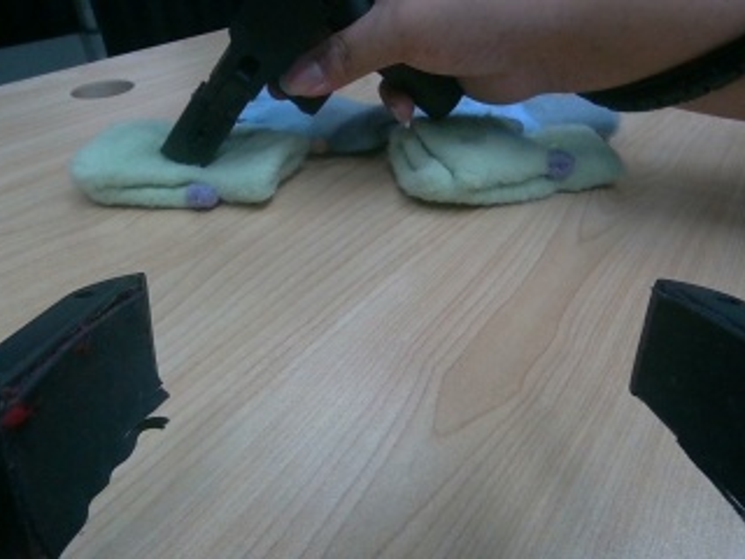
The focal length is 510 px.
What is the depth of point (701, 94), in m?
0.210
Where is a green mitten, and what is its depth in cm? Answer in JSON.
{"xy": [469, 161], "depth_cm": 24.3}
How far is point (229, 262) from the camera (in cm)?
22.1
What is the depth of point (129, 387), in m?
0.082
